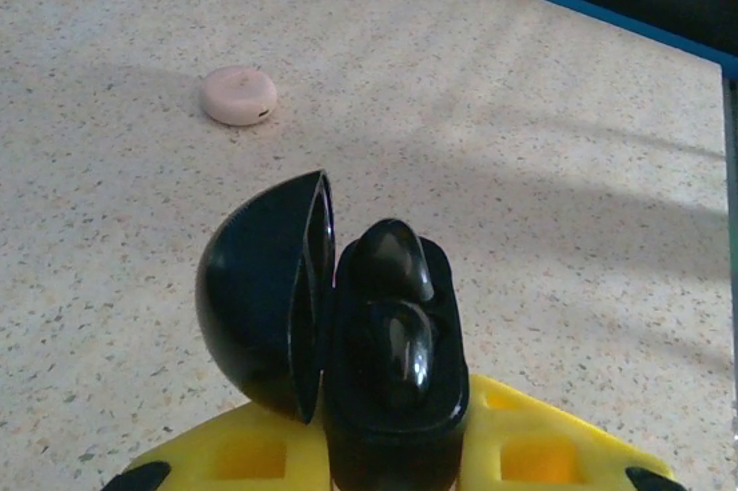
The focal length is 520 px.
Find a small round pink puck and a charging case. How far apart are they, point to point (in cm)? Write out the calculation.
Small round pink puck: at (239, 96), depth ≈ 33.3 cm
Charging case: at (395, 420), depth ≈ 6.4 cm
Offset across the image ≈ 14.1 cm
Depth offset = 33.3 − 6.4 = 26.9 cm
Distance = √(offset across the image² + depth offset²) = √(14.1² + 26.9²) = 30.4 cm
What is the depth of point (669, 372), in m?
0.270
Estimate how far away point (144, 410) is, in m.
0.214
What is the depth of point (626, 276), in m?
0.311
